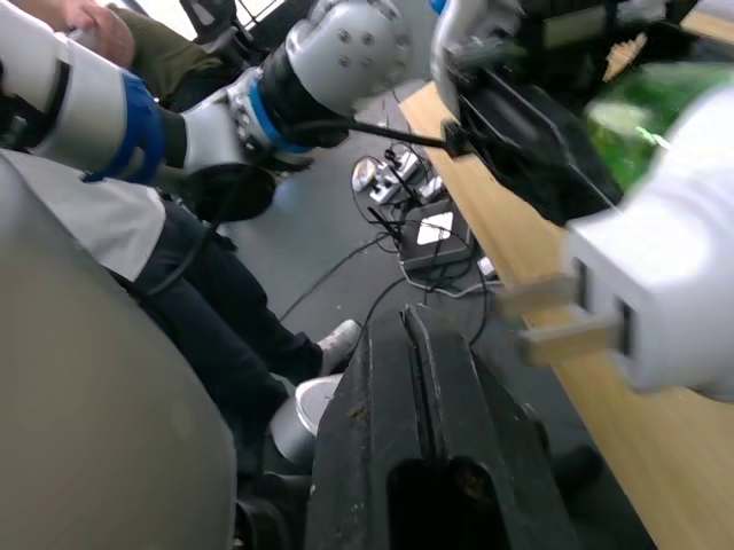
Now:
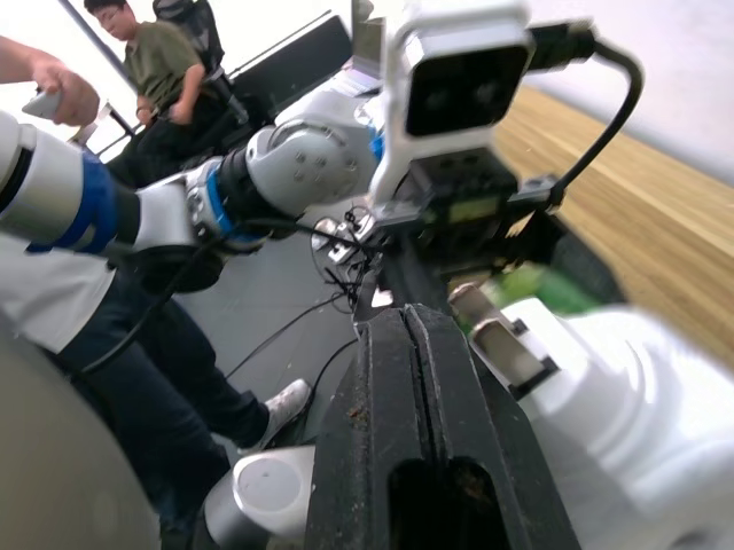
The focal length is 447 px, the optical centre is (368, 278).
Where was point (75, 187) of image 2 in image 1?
[118, 108]
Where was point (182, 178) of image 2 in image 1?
[225, 96]
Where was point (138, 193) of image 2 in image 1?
[182, 115]
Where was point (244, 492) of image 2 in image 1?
[307, 412]
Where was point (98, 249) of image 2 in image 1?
[149, 174]
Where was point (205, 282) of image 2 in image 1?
[258, 206]
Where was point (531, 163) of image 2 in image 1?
hidden
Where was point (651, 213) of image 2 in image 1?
out of view
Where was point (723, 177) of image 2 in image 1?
out of view
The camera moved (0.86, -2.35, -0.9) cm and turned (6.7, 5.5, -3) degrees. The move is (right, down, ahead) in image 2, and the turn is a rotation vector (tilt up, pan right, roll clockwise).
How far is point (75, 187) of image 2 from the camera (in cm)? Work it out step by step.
In image 1: (118, 108)
Lens distortion: too large to triangulate
Depth ≈ 25.0 cm
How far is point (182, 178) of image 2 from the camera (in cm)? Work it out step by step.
In image 1: (225, 96)
Lens distortion: small
Corrected for the turn = (225, 96) rotated by (-6.7, -5.5, 3) degrees = (192, 141)
Shift in y = 141 - 178 = -37 px
Pixels from centre = 141 - 278 = -137 px
Depth = (focal length × move down - pixels from centre × move ahead) / shift = (447 × (-2.35) - (-137) × (-0.9)) / (-37) = (-1050.45 - 123.3) / (-37) = -1173.75 / (-37) = 31.7 cm
